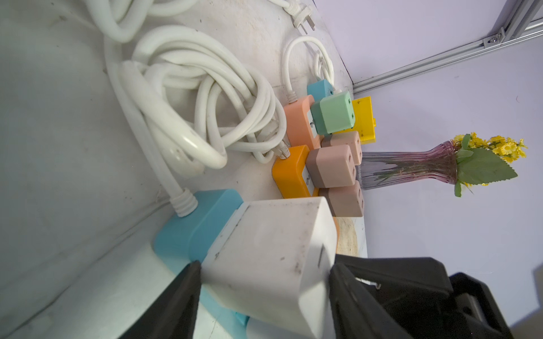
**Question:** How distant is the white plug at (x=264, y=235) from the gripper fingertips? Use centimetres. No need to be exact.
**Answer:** Approximately 2 cm.

